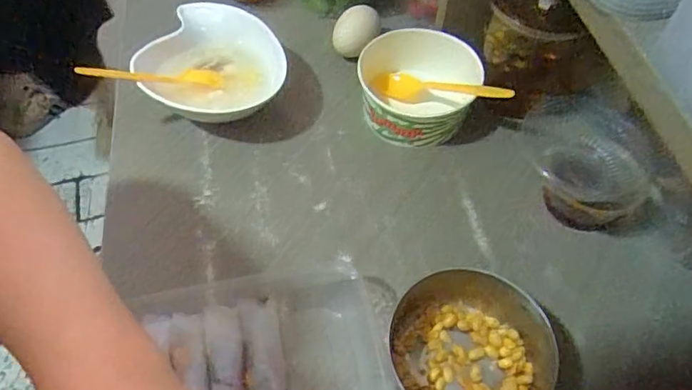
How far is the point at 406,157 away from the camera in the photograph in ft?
1.474

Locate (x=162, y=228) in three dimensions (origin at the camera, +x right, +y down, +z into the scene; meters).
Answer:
(-0.141, 0.026, 0.404)

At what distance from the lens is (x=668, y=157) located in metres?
0.390

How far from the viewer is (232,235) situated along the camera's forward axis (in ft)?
1.326

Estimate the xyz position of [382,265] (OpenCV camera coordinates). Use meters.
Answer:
(0.027, 0.052, 0.392)

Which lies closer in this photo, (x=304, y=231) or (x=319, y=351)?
(x=319, y=351)

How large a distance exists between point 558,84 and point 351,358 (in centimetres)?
27.1

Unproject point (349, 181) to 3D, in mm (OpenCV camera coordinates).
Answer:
(3, -11, 434)

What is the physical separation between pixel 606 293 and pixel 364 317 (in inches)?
6.95

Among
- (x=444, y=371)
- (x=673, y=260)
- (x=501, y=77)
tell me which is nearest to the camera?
(x=444, y=371)

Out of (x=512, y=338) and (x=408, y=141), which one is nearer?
(x=512, y=338)

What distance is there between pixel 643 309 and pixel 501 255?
0.105 meters

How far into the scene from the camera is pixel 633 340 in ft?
1.201

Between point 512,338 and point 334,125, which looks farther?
point 334,125

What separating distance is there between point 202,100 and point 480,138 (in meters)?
0.243

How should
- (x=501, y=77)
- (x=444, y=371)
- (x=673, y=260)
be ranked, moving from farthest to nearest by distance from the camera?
(x=501, y=77), (x=673, y=260), (x=444, y=371)

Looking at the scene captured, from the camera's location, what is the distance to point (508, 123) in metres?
0.452

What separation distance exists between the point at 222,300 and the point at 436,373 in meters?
0.149

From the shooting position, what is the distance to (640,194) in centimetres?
39.1

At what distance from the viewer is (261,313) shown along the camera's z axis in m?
0.351

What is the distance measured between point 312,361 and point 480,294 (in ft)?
0.395

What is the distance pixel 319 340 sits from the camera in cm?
35.8

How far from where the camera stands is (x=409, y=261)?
0.393 meters
